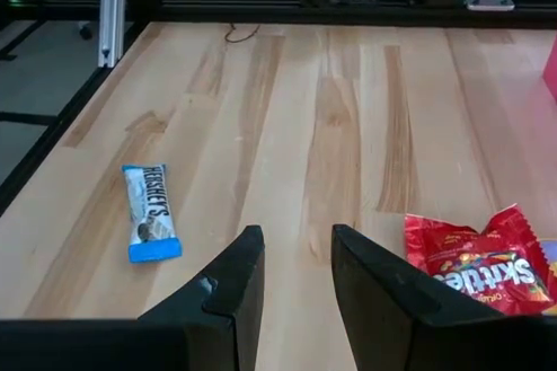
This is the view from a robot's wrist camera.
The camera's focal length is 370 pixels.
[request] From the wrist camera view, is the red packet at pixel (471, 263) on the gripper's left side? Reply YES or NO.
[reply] NO.
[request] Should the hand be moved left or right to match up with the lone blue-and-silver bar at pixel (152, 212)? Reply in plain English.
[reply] In the photo, the lone blue-and-silver bar at pixel (152, 212) is found to the left of the gripper.
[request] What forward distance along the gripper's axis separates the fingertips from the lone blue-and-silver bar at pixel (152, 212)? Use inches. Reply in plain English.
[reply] Depth-wise, along the approach, the lone blue-and-silver bar at pixel (152, 212) lies in front of the fingers by 5.5 in.
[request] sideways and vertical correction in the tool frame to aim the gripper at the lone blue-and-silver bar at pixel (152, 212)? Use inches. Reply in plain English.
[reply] Aligning the claw with the lone blue-and-silver bar at pixel (152, 212) in the tool frame takes 3.7 in to the left and 2.2 in down.
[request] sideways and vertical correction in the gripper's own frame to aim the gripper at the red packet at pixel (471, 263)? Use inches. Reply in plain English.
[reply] Aligning the claw with the red packet at pixel (471, 263) in the gripper's frame takes 4.3 in to the right and 2.6 in down.
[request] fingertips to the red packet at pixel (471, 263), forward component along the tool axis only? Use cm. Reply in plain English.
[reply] Counting only the direction the gripper points, the red packet at pixel (471, 263) is ahead of the jaw tips by 9.2 cm.
